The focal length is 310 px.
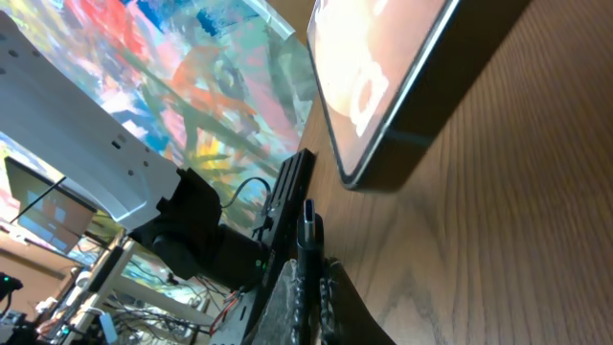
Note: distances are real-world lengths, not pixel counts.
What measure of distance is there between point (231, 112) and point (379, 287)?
0.857m

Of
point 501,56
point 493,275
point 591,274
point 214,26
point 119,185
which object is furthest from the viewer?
point 214,26

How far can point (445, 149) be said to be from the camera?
28.9 cm

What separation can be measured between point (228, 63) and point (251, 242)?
0.645m

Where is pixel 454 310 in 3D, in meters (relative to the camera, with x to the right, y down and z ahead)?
(0.099, 0.091, 0.202)

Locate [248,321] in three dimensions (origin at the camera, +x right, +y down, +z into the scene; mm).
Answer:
(-57, 155, 319)

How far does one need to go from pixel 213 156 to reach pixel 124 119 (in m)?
0.351

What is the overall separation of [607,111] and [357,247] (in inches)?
8.32

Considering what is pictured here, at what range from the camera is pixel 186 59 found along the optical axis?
890mm

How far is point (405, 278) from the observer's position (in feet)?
0.797

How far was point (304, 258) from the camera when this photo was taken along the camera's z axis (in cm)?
8.6

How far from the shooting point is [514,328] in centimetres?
17.2

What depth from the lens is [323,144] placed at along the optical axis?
0.499 metres

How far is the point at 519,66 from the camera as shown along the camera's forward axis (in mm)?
278

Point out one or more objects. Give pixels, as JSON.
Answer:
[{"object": "charger", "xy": [309, 222]}]

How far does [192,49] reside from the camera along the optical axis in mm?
855

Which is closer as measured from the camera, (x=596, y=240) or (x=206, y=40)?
(x=596, y=240)

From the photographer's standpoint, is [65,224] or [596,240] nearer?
[596,240]
